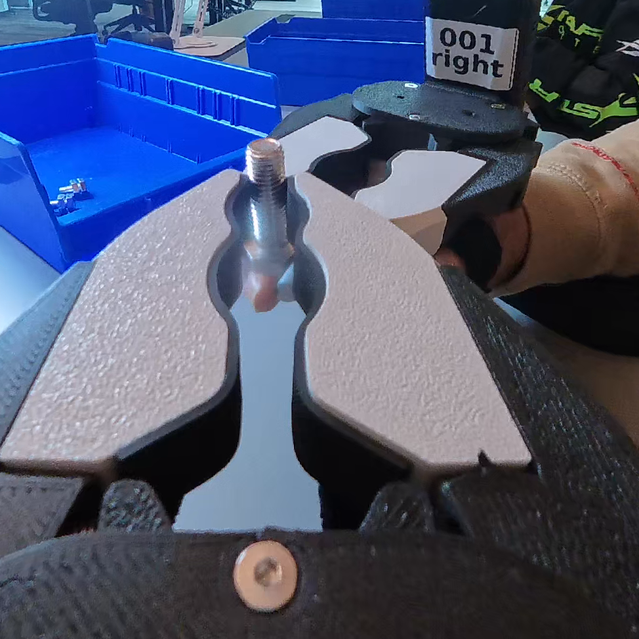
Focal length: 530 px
<question>Is the surface at 72,405 farther from the camera than the surface at 626,400, or is it the other way around? Reply in plain English.</question>
<answer>the surface at 626,400</answer>
<question>Is the surface at 180,604 farther from the camera than the surface at 44,97, or is it the other way around? Reply in plain English.</question>
<answer>the surface at 44,97</answer>
<question>Is the surface at 155,269 farther from the camera than the surface at 122,473, or is it the other way around? Reply in plain English.</question>
<answer>the surface at 155,269</answer>
<question>Report the depth value at the surface at 198,81. Reply in plain English.</question>
<answer>The surface at 198,81 sits about 45.2 cm away.</answer>
